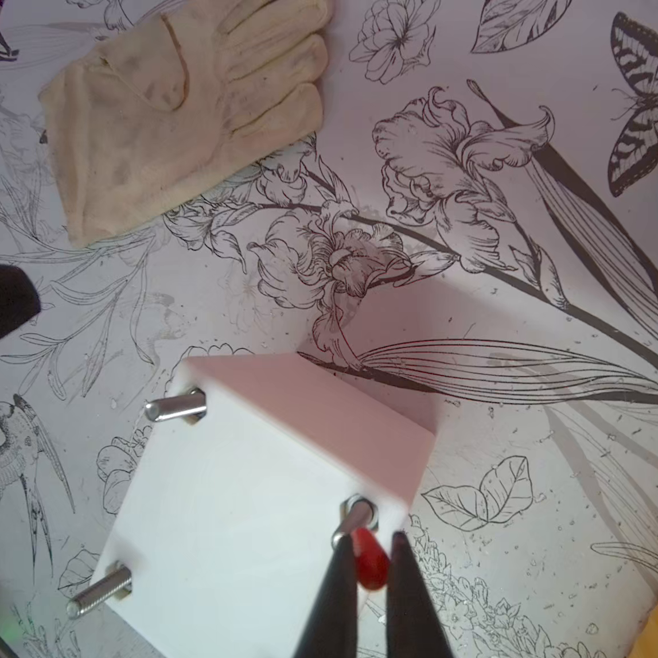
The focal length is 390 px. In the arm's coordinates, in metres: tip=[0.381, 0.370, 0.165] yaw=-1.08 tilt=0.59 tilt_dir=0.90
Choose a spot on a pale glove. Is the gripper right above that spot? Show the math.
Pale glove: pixel (187, 108)
Spot straight below the gripper: (403, 500)
Offset right in the image ≈ -0.178 m
Offset up in the image ≈ 0.220 m
Image right, in the arm's axes = (cos(yaw), sin(yaw)) = (cos(-1.08), sin(-1.08)) = (0.471, -0.882)
Image up, in the arm's axes = (-sin(yaw), cos(yaw)) = (0.882, 0.471)
Move = offset right * image right + offset up * image up = -0.178 * (0.471, -0.882) + 0.220 * (0.882, 0.471) = (0.110, 0.261) m
Target = tip + move = (0.381, 0.370) + (0.110, 0.261) = (0.491, 0.631) m
Length of the move = sqrt(0.110^2 + 0.261^2) = 0.283 m
Lined up (within 0.02 m)? 0.283 >= 0.02, so no
